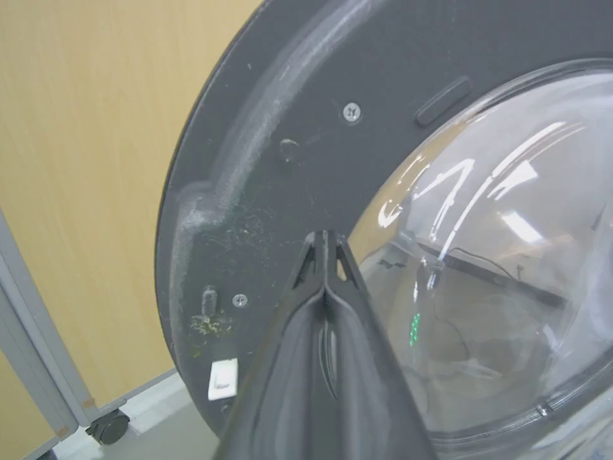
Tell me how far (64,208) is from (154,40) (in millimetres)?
274

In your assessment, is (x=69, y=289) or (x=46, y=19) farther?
(x=69, y=289)

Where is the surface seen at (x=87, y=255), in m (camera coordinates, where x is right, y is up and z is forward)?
(-0.341, -0.039, 0.505)

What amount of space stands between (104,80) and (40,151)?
0.417ft

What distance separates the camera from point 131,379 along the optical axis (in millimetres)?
629

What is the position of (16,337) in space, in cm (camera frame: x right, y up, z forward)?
(-43.7, -16.2, 48.6)

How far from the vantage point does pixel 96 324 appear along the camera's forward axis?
1.804 ft

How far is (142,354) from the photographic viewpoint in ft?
2.049

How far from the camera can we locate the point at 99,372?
0.581 metres

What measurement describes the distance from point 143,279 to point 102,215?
133mm

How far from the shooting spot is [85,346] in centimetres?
55.1

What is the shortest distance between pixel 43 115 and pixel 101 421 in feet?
1.856

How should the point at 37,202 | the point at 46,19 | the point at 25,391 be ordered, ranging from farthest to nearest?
the point at 25,391, the point at 37,202, the point at 46,19

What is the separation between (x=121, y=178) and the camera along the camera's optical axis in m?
0.495

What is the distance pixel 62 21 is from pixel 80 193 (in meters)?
0.225

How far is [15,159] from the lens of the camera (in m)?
0.417

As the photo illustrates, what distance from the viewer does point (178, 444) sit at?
2.071ft

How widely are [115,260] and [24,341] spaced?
174 mm

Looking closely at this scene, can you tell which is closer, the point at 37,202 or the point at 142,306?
the point at 37,202

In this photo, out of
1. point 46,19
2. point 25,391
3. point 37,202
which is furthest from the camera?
point 25,391

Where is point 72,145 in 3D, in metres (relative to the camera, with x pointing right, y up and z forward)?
(-0.325, 0.118, 0.446)

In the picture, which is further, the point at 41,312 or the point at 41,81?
the point at 41,312

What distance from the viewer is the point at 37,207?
1.472 ft
